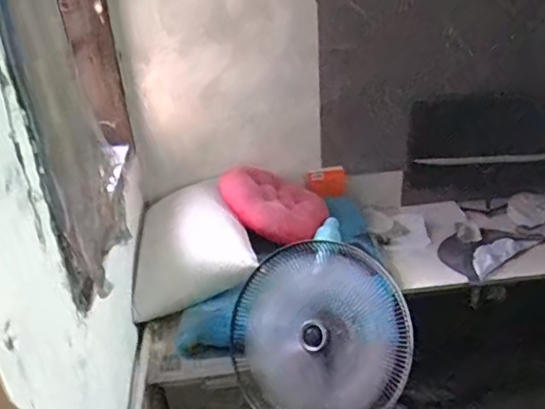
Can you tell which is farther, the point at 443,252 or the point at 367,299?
the point at 443,252

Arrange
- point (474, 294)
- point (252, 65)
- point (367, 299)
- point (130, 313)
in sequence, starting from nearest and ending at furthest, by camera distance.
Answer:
point (367, 299) → point (130, 313) → point (474, 294) → point (252, 65)

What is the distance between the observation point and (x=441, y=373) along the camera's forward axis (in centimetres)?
185.1

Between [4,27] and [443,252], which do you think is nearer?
[4,27]

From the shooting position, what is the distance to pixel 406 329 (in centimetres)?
121.0

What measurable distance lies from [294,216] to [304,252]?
8.40 inches

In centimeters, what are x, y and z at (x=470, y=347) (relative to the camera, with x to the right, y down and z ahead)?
(62.4, 45.1, 176.3)

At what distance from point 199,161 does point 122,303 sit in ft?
2.165

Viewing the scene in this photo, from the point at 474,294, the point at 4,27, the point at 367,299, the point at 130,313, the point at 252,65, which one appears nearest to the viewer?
the point at 4,27

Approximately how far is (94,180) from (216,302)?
1.761 feet

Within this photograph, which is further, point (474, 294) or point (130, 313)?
point (474, 294)

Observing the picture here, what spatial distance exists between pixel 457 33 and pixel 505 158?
19.62 inches

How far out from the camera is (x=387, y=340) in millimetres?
1232

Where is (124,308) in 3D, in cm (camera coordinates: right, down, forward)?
(-36.6, 25.8, 138.5)

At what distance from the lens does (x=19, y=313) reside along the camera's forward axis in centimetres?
73.3

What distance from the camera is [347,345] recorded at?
4.164 ft

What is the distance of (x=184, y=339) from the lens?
141.3cm

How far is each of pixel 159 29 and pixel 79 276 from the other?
3.084 ft

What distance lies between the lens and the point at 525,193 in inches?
67.97

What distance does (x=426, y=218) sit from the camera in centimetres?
180.3

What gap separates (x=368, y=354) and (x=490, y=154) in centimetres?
84.9

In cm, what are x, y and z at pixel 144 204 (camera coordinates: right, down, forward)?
(-42.4, 0.0, 184.7)

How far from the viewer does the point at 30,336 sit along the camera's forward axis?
76.2 centimetres
